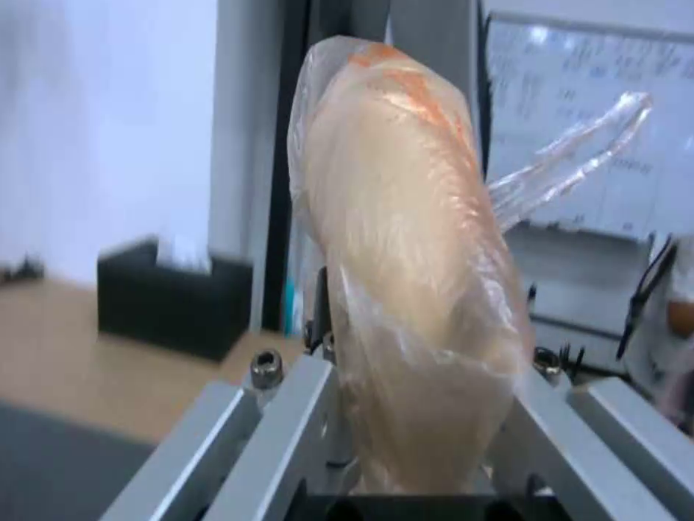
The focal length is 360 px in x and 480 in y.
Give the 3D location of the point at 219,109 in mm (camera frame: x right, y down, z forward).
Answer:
(-229, -204, 644)

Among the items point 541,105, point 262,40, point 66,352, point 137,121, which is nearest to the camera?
point 66,352

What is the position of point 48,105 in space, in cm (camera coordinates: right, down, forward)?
(-53.2, -20.7, 63.7)

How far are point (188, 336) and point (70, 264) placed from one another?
1.105 ft

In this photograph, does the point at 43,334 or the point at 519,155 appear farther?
the point at 519,155

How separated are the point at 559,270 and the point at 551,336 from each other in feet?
1.30

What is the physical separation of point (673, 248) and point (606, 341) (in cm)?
138.0

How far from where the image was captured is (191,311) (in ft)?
1.73

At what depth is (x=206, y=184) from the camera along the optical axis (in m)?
0.64

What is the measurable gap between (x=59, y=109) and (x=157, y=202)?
0.21 m

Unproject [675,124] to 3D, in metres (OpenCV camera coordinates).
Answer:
(2.179, -0.678, 2.357)

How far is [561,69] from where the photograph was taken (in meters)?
2.37

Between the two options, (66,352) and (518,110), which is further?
(518,110)

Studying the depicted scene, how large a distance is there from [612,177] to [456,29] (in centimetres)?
176.7

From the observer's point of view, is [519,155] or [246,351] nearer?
[246,351]

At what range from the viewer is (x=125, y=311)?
0.54 metres

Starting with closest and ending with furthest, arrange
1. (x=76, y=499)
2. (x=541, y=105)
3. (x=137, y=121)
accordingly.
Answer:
(x=76, y=499) → (x=137, y=121) → (x=541, y=105)

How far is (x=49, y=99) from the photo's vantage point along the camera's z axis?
63.5 cm

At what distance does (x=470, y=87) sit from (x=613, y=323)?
232.6 cm

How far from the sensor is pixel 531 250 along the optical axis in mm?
2756

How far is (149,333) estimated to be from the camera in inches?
21.21

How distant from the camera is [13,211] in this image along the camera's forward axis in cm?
67.9

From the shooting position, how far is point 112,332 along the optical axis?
53.9cm
